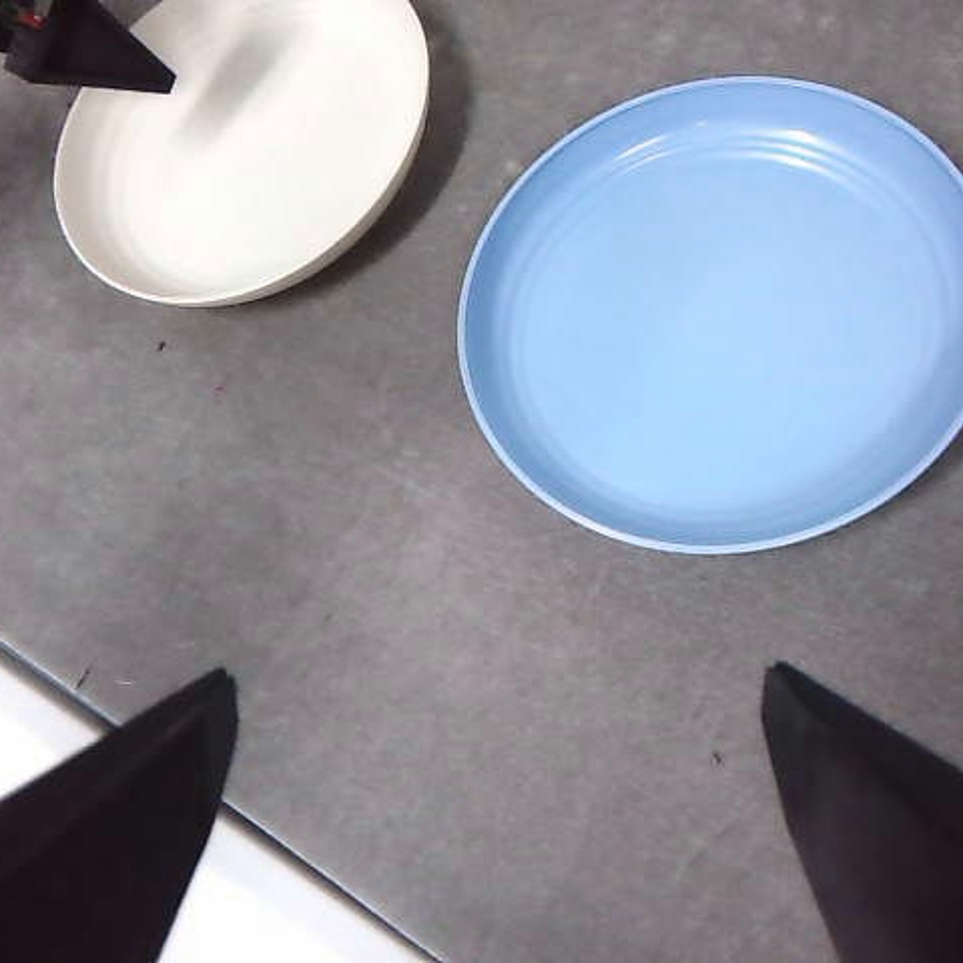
**If the camera swivels sideways, in which direction, right or left, is the blue plate at <733, 311> lost before it is ever centred?
[A] right
[B] left**
B

**Suppose the blue plate at <733, 311> moved straight down the image without any sideways drift. Would it end up in the right half of the frame?
[A] no
[B] yes**
B

**To drag the white plate at <241, 151> away from the centre of the photo, which way should it be pulled, right or left?
[A] left
[B] right**
A

